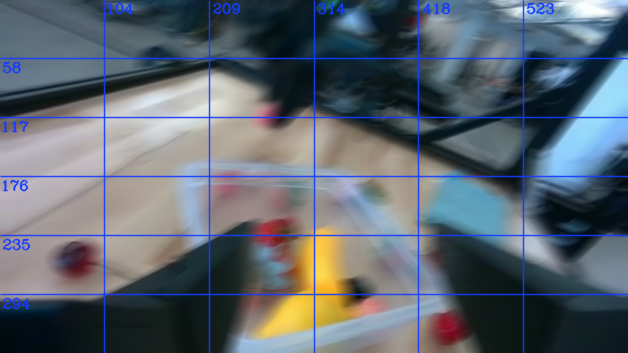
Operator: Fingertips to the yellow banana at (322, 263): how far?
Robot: 15.2 cm.
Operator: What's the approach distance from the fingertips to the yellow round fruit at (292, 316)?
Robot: 6.5 cm.
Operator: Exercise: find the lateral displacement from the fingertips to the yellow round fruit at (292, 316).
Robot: 2.6 cm left.
